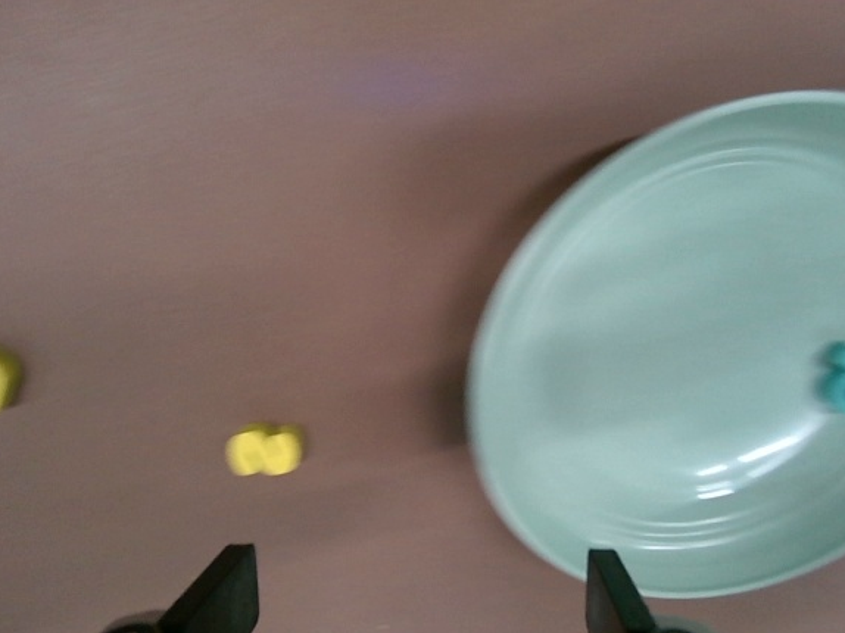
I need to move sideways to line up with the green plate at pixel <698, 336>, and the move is 10cm right.
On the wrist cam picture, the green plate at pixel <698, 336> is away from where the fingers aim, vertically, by 6cm up.
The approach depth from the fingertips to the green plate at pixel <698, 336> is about 6cm.
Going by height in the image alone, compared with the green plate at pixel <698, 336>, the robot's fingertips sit lower.
